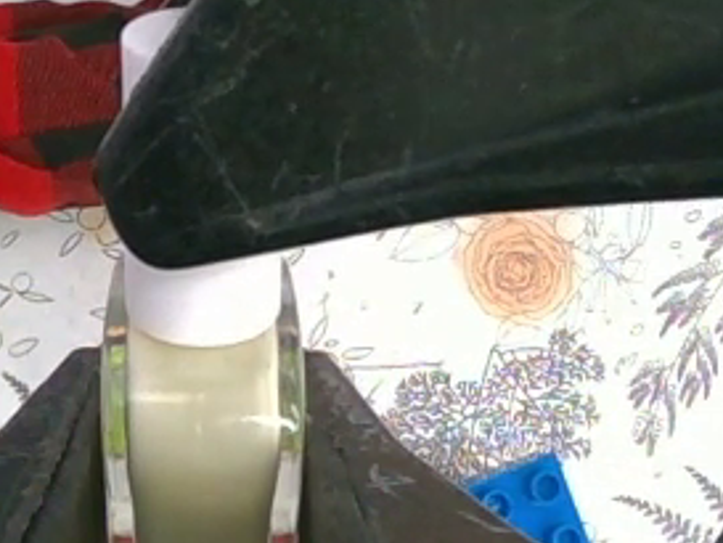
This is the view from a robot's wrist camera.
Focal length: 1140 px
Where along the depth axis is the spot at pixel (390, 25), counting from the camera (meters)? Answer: 0.093 m
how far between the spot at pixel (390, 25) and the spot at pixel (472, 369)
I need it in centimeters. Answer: 30.7 cm
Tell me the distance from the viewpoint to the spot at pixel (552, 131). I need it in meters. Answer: 0.099 m
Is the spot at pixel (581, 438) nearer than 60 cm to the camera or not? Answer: yes
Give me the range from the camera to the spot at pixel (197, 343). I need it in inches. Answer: 4.4 in
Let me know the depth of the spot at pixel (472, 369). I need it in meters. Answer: 0.393 m
